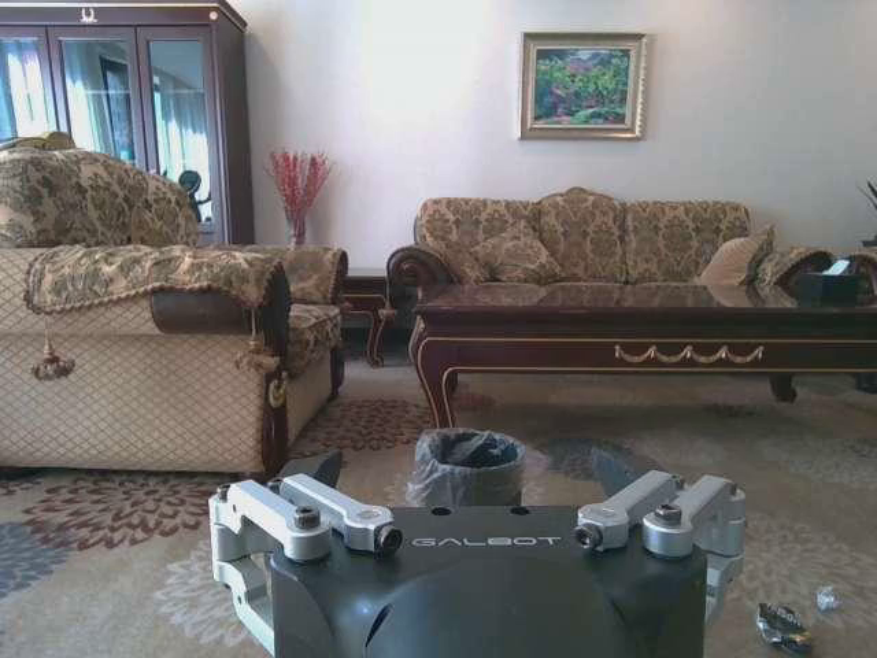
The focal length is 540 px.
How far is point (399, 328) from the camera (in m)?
3.60
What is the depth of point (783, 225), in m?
3.46
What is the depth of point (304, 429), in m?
2.00
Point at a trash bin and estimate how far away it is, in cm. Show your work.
Position in the image: (443, 476)
Edge pixels: (414, 468), (522, 468)
Apparent span = 522 - 414 = 108 px
Real span ≈ 21.9 cm
Depth = focal length · real span / apparent span = 540 · 21.9 / 108 = 109.5 cm
